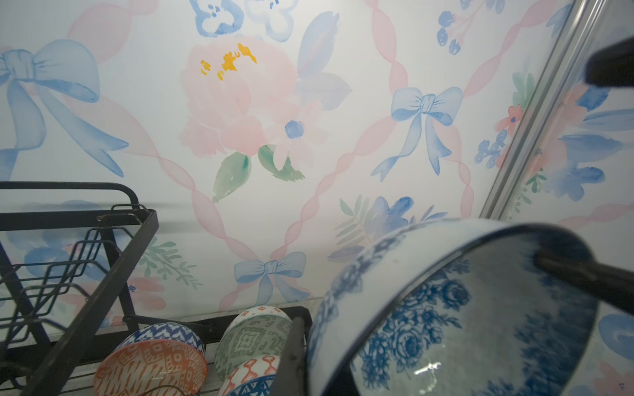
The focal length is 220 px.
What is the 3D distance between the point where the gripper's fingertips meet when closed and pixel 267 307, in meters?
0.248

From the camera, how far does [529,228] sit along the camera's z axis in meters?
0.071

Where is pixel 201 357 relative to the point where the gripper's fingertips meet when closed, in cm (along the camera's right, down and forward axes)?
(-13.7, 12.9, 18.3)

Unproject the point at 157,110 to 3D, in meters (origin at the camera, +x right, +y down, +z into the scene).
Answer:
(-0.210, -0.119, 0.302)

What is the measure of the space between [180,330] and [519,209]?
0.671m

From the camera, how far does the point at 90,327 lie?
13.4cm

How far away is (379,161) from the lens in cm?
42.0

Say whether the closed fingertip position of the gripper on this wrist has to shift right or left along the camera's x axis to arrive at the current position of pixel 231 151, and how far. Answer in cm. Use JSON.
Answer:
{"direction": "left", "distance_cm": 12.5}

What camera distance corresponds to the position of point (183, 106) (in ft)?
1.010

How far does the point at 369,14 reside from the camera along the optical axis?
32.3cm

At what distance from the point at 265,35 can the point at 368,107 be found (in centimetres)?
18.5

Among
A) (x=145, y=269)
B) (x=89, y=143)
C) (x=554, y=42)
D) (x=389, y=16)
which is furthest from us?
(x=554, y=42)

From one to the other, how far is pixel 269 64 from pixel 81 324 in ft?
1.056

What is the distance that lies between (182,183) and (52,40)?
0.196 metres

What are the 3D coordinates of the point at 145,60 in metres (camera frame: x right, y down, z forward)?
(-0.210, -0.170, 0.279)

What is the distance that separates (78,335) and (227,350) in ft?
0.772

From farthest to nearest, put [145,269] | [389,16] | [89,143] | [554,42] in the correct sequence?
[554,42] → [145,269] → [389,16] → [89,143]

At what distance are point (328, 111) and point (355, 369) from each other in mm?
334

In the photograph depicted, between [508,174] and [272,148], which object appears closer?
[272,148]

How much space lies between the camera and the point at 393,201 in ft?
1.521

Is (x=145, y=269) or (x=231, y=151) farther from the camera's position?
(x=145, y=269)

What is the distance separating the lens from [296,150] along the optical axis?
372 mm

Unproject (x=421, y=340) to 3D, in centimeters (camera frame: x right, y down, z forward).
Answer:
(6.1, 7.0, 12.2)

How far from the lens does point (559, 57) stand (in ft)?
1.317

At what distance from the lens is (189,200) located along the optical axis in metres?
0.357

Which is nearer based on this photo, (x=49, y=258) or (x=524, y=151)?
(x=49, y=258)

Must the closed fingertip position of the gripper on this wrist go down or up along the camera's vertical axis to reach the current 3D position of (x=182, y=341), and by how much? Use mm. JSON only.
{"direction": "down", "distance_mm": 103}
